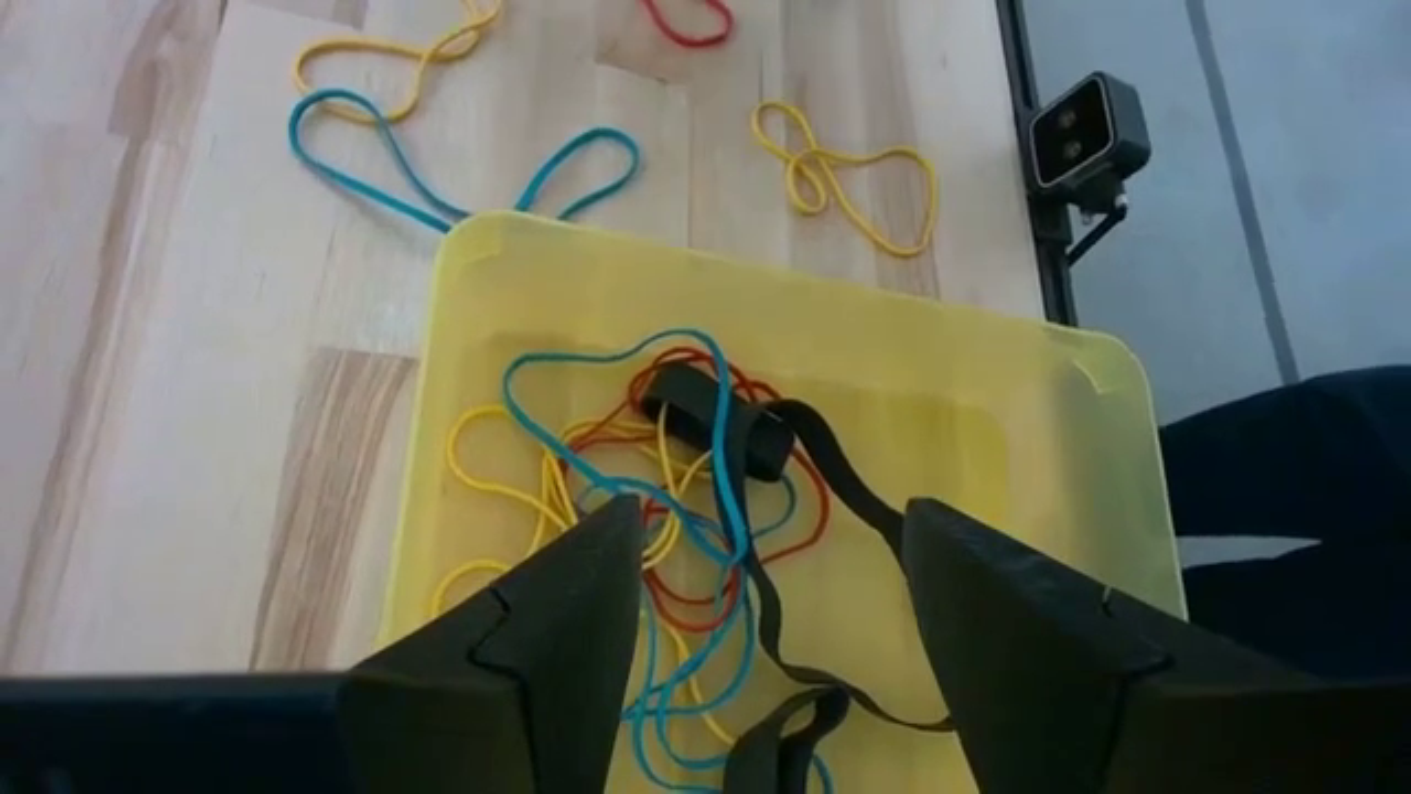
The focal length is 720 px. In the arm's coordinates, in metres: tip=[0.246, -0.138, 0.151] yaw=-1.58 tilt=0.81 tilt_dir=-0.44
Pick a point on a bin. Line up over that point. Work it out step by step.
Bin: at (968, 387)
Spot straight below the gripper: (566, 614)
Gap right in the picture ≈ 0.169 m
Gap up in the picture ≈ 0.102 m
Picture right, in the arm's axes = (cos(yaw), sin(yaw)) = (cos(-1.58), sin(-1.58)) = (-0.009, -1.000)
Picture up, in the arm's axes = (-sin(yaw), cos(yaw)) = (1.000, -0.009)
Move = gap right · picture right + gap up · picture up = 0.169 · (-0.009, -1.000) + 0.102 · (1.000, -0.009) = (0.100, -0.170) m
New position = tip + move = (0.246, -0.138) + (0.100, -0.170) = (0.346, -0.308) m
Length of the move = √(0.100² + (-0.170)²) = 0.197 m
Lined up before moving (within 0.02 m)? 0.197 ≥ 0.02, so no
